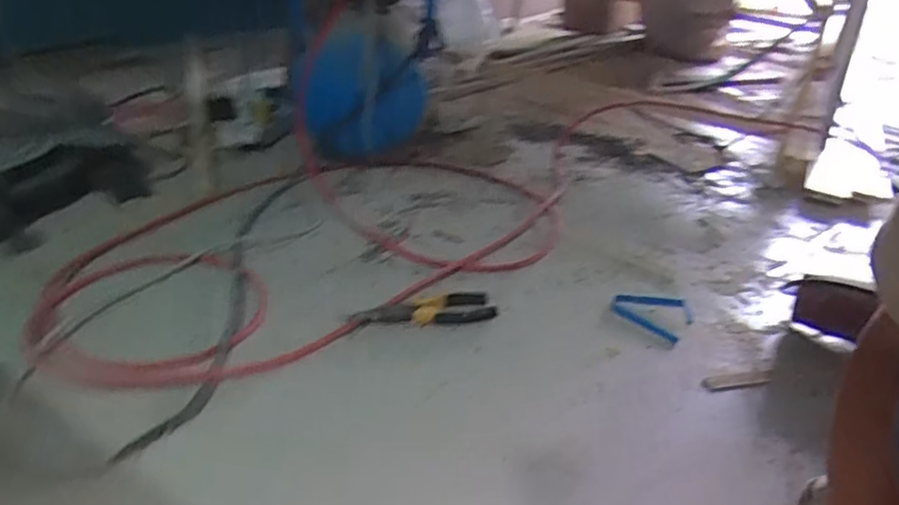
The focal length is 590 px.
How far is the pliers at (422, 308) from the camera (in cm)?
74.5
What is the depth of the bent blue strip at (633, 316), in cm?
80.9
